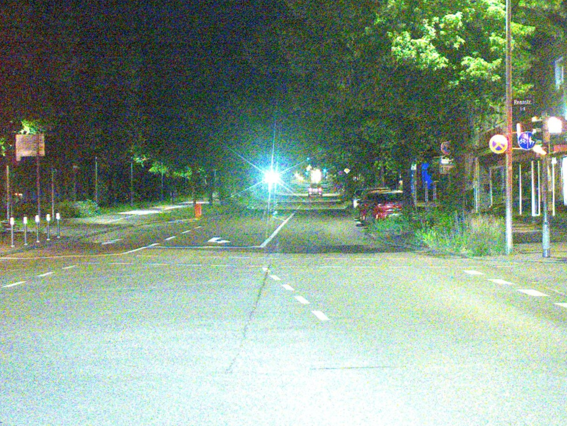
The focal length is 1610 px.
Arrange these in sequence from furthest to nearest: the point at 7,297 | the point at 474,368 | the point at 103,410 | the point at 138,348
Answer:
the point at 7,297 → the point at 138,348 → the point at 474,368 → the point at 103,410

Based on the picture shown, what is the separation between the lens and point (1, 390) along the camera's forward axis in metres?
12.0

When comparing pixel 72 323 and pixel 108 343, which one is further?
pixel 72 323

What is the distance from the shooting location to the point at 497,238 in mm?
36769

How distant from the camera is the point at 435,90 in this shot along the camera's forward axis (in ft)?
144

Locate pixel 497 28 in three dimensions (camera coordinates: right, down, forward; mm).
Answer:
(5471, -4699, 41368)

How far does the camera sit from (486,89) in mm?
41897

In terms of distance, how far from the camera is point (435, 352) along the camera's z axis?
49.9 ft

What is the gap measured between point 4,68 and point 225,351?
149ft

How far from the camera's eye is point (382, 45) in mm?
40980

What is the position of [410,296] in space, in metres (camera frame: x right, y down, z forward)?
(1.85, 1.20, 23.46)

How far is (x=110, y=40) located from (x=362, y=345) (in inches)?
2092

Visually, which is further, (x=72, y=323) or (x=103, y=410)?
(x=72, y=323)

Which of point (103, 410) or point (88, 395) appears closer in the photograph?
point (103, 410)

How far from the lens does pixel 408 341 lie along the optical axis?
16.3 metres

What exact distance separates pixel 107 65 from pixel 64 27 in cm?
757

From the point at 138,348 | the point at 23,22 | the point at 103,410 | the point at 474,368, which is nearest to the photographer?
the point at 103,410

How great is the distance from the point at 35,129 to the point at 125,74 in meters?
11.4

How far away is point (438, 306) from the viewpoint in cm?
2161

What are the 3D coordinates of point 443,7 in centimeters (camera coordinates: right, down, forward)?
(389, -494, 3903)

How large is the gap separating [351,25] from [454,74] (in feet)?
14.3

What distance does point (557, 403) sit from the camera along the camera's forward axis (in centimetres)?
1174

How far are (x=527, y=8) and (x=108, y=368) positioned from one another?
1221 inches
